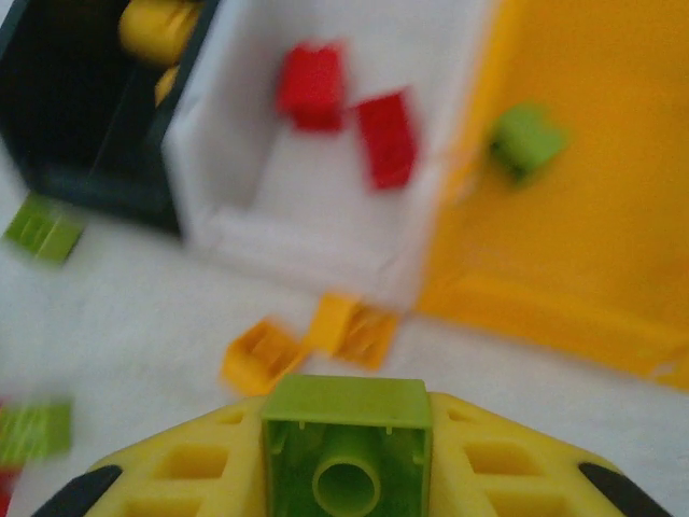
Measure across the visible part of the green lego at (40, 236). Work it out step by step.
Actual size ≈ 2.8 cm
Endpoints: (30, 253), (55, 214)
Apparent size = √((55 − 30)² + (253 − 214)²) = 46 px
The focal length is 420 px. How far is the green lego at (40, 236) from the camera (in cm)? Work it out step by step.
Depth = focal length × actual size ÷ apparent size = 420 × 2.8 ÷ 46 = 25.6 cm
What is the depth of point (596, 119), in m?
0.228
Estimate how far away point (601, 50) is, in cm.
22.5
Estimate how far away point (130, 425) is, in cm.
24.5
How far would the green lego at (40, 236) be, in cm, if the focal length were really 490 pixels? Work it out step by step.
Depth = focal length × actual size ÷ apparent size = 490 × 2.8 ÷ 46 = 29.8 cm
